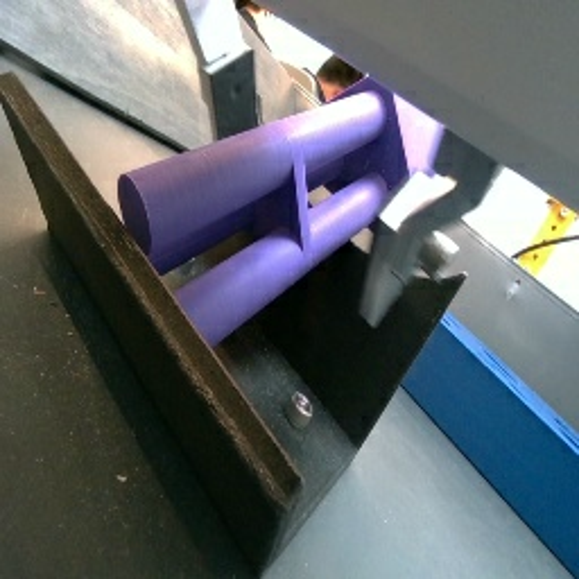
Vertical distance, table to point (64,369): 0 centimeters
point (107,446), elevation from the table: 0 centimeters
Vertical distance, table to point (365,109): 9 centimeters
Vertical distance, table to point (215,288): 3 centimeters
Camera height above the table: 7 centimeters
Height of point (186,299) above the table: 3 centimeters
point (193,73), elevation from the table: 6 centimeters
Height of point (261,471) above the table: 3 centimeters
